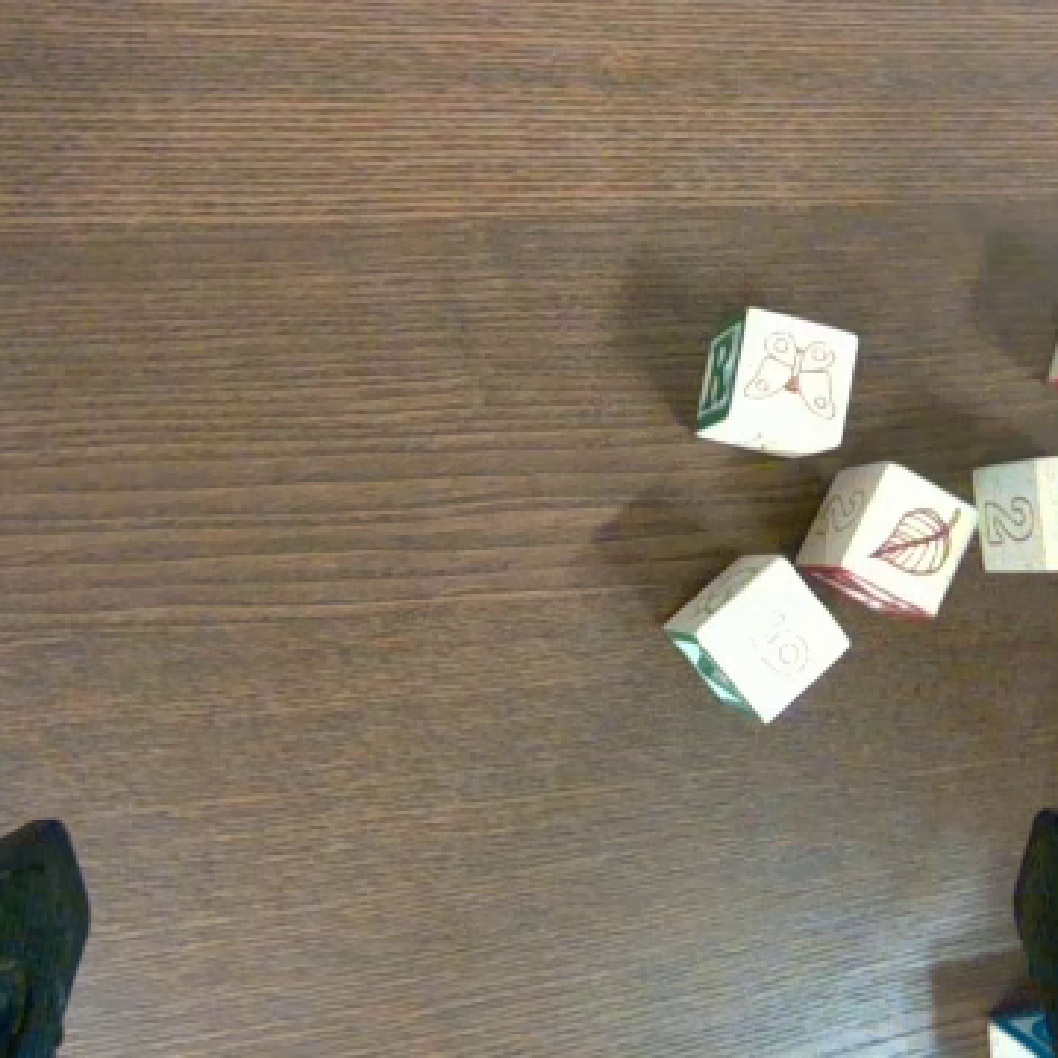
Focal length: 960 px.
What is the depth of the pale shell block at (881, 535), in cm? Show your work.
Actual size ≈ 3.8 cm
Edges: (820, 506), (953, 569)
Size in the image = √((953 − 820)² + (569 − 506)²) = 147 px
Distance from the camera = focal length × actual size / size in the image = 960 × 3.8 / 147 = 24.8 cm
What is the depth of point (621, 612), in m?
0.262
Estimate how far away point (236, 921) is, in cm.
24.2
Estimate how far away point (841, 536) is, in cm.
24.6
